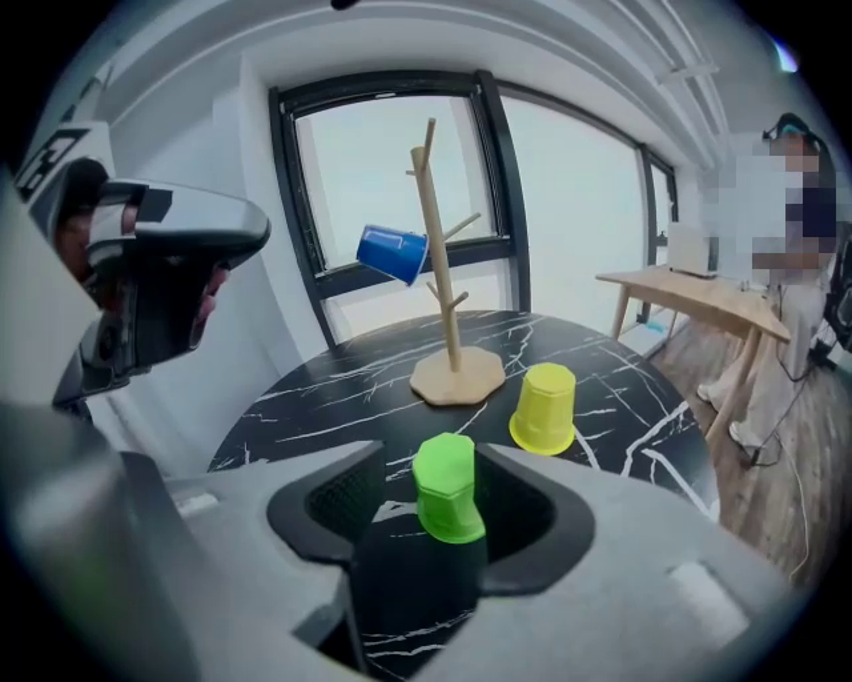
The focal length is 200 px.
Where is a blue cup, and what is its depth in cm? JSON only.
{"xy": [392, 252], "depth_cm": 22.1}
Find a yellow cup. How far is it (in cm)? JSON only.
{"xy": [545, 408], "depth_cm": 16.3}
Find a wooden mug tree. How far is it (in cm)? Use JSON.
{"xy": [445, 267], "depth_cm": 26.0}
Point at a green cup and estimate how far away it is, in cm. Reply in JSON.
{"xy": [447, 485], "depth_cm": 10.8}
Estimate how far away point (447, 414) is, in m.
0.262
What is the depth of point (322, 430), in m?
0.269
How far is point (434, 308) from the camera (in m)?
0.947
